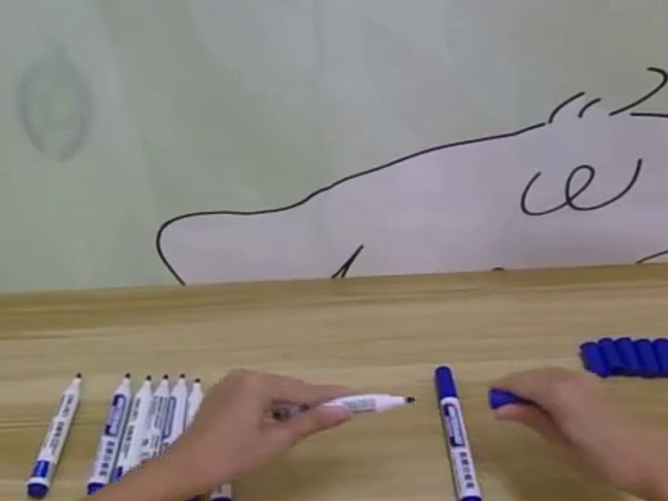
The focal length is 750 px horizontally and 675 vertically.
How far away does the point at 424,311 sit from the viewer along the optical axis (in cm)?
72.5

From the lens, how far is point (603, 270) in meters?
0.77

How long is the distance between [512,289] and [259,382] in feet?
1.13

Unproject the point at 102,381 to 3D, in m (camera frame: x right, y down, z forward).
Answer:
(-0.204, 0.129, 0.651)

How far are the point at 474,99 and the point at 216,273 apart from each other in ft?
1.03

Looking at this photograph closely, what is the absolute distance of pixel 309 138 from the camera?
646 mm

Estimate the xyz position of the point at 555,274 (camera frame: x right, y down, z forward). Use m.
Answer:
(0.224, 0.027, 0.771)

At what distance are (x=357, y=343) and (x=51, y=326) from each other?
0.30 m

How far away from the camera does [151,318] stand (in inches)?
28.42

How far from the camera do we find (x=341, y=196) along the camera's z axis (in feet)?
2.29

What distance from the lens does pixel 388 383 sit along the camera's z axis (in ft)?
2.12

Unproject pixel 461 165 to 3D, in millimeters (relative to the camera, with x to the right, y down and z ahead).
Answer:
(116, -87, 689)

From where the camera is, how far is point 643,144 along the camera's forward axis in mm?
695

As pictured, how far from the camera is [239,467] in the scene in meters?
0.47

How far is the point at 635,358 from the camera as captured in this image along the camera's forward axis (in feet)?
2.17
